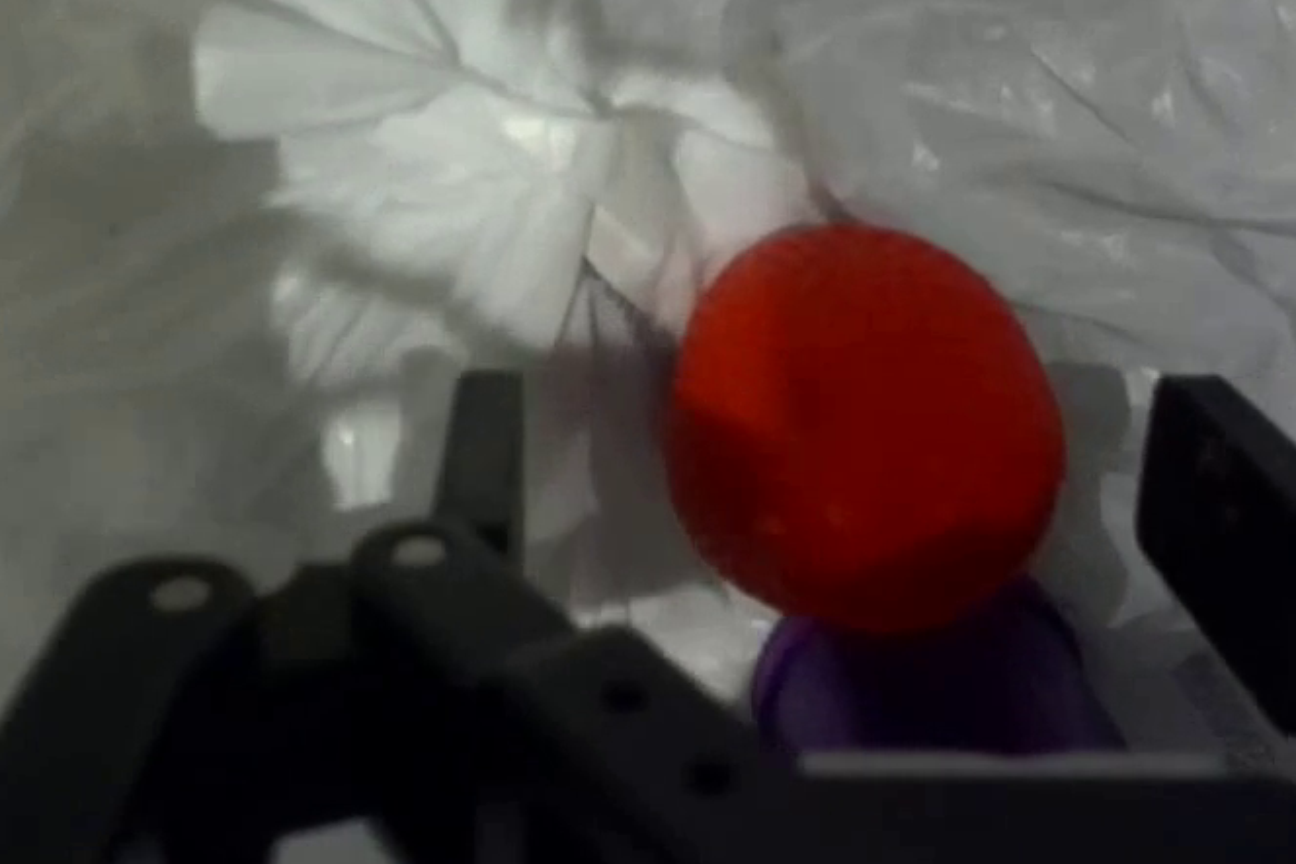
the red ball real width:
0.043 m
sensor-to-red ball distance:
0.149 m
